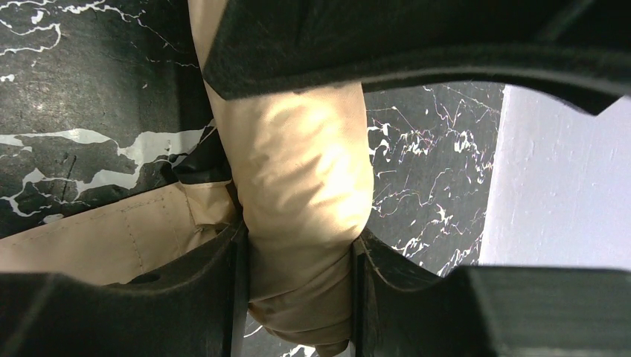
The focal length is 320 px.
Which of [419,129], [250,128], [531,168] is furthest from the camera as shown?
[531,168]

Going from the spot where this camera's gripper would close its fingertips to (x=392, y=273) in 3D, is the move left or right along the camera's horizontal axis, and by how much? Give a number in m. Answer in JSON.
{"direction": "right", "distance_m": 0.026}

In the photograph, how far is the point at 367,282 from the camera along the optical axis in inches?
3.35

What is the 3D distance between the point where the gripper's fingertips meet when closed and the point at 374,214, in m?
0.110

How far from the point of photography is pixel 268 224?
110 millimetres

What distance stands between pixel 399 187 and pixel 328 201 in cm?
17.8

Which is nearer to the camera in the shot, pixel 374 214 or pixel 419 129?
pixel 374 214

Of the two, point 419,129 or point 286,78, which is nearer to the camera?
point 286,78

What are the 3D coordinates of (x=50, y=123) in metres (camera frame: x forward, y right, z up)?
(0.093, -0.078, 0.017)

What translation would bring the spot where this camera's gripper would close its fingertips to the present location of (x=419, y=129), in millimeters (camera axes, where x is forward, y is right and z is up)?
(133, 98, 64)

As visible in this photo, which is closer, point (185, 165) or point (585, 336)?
point (585, 336)

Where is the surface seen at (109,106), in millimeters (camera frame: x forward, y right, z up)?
(104, -67, 24)

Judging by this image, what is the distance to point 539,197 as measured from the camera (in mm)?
497

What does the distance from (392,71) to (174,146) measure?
90 millimetres

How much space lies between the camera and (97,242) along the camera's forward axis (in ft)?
0.349

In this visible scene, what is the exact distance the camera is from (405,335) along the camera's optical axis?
2.25 inches

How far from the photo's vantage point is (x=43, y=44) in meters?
0.090

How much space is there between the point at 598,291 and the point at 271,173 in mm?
86

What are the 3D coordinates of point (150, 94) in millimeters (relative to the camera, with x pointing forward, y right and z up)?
(113, -58, 31)

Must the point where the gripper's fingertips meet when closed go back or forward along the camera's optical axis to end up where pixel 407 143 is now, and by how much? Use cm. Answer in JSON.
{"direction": "forward", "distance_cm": 12.1}

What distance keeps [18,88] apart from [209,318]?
8.1cm

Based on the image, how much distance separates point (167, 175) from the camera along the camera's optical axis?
0.122 meters

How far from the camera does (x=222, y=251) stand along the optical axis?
96 mm

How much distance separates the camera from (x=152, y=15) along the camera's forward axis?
110 mm

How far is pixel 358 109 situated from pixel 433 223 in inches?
10.47

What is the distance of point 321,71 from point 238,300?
0.079 m

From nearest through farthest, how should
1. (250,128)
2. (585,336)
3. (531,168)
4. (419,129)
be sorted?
(585,336), (250,128), (419,129), (531,168)
